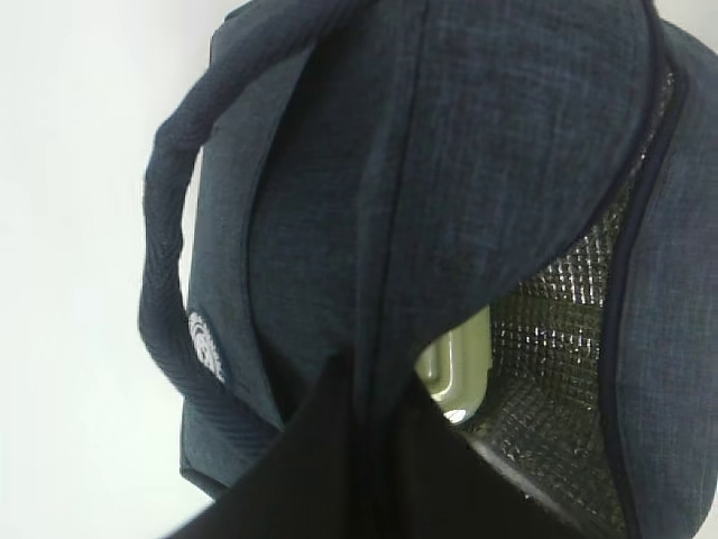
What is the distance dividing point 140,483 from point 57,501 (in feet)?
0.123

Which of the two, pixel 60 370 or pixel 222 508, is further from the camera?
pixel 60 370

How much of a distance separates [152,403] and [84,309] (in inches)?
2.04

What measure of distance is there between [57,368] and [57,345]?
0.011 meters

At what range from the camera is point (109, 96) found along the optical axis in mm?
243

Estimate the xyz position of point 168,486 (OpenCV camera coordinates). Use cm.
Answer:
(-8.9, 10.7, 25.5)

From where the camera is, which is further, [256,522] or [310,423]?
[310,423]

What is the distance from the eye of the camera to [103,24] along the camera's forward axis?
243mm

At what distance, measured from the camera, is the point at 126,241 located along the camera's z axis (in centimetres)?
24.7

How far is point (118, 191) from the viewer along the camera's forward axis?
24.5cm

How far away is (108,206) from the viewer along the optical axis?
0.803 feet

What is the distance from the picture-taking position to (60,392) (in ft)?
0.813

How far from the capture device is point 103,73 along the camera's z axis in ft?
0.796

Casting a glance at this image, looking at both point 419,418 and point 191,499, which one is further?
point 191,499

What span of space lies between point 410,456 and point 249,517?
0.085ft

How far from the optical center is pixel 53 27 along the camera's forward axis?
0.790ft

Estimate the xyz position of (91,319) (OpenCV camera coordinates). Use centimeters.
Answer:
(-12.1, 2.9, 24.7)
